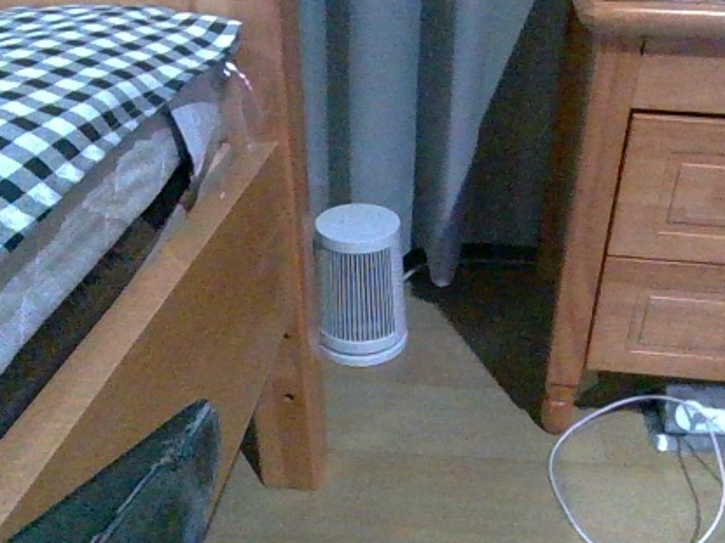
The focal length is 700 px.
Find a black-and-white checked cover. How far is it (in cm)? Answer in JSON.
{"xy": [14, 119], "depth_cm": 28.2}
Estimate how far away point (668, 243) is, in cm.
68.1
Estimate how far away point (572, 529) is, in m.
0.742
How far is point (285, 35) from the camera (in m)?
0.498
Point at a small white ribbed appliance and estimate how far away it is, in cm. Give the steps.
Location: (359, 281)
Edges: (354, 203), (366, 365)
Size in the image = sqrt((366 - 354)^2 + (365 - 203)^2) = 162 px
True size ≈ 22.2 cm
Distance from the camera = focal length * true size / size in the image = 700 * 22.2 / 162 = 95.9 cm
